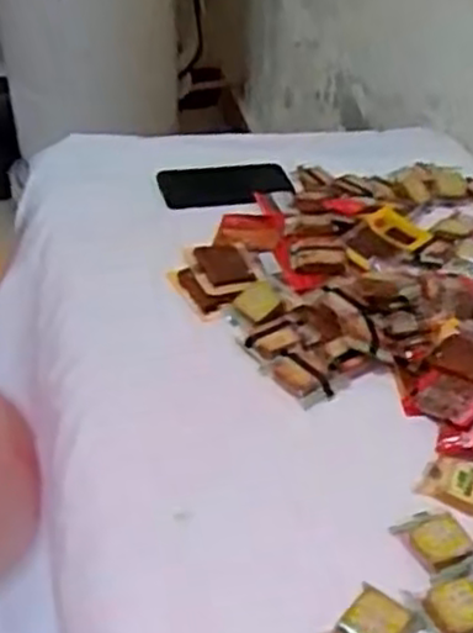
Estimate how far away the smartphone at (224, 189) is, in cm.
101.3
